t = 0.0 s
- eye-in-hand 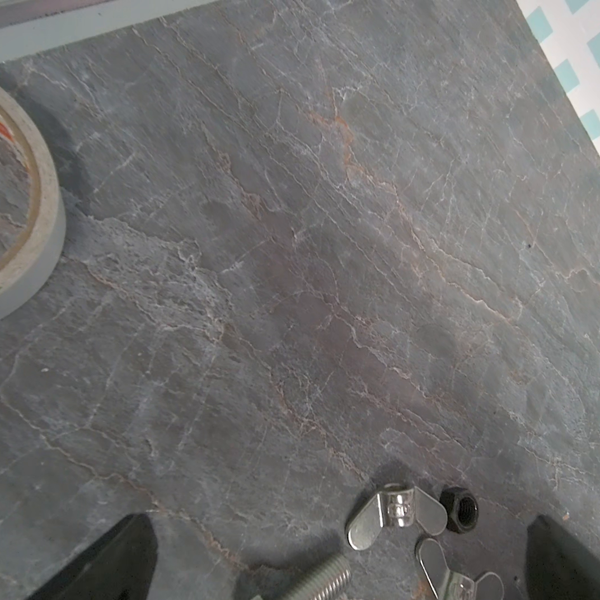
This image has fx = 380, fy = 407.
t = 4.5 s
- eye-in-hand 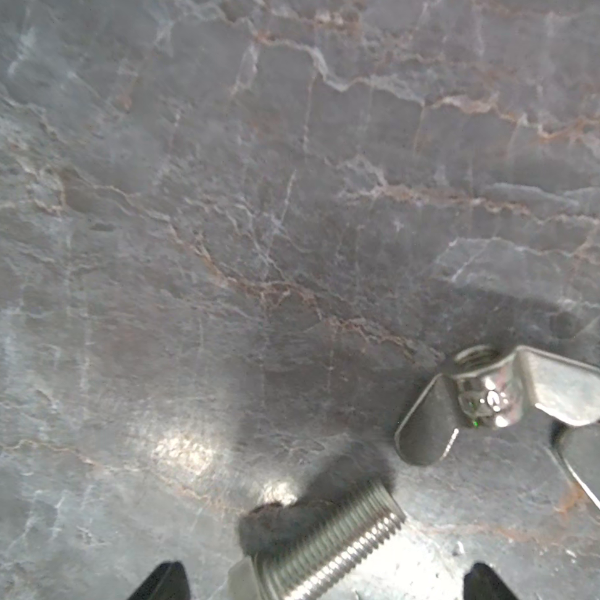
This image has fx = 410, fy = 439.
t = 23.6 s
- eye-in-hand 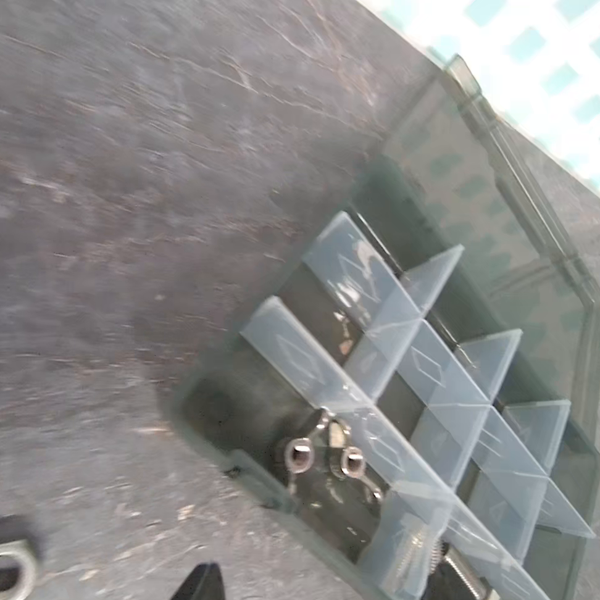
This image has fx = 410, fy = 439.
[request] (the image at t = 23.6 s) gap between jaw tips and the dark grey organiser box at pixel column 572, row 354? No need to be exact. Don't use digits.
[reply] Forty-three centimetres.
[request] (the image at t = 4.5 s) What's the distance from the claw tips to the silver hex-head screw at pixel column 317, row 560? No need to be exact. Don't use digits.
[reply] Two centimetres.
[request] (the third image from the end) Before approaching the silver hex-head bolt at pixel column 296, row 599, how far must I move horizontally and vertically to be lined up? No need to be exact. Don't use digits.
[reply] Two centimetres to the left; eight centimetres down.
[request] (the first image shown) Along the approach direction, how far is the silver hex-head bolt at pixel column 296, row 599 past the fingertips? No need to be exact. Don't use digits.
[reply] Three centimetres.
